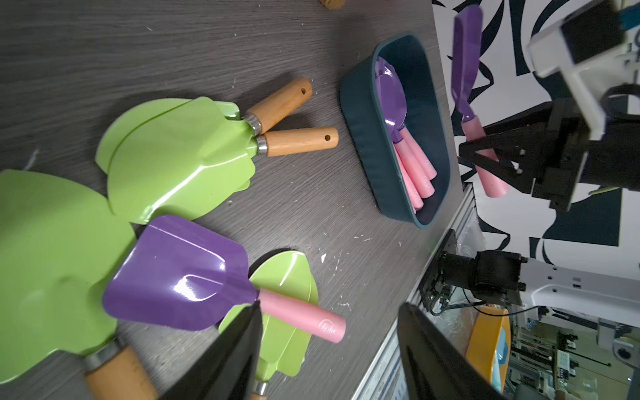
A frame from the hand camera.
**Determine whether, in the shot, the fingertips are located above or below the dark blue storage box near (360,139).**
below

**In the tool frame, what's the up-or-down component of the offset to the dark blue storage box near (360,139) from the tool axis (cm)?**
up by 1.5

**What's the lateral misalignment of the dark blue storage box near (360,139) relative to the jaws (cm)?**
right by 4.5

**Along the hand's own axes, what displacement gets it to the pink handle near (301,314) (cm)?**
left by 2.3 / down by 10.5 / forward by 7.9

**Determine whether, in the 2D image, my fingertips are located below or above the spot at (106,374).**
above

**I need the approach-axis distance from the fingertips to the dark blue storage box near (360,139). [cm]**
22.3

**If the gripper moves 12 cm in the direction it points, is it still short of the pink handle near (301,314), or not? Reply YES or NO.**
NO

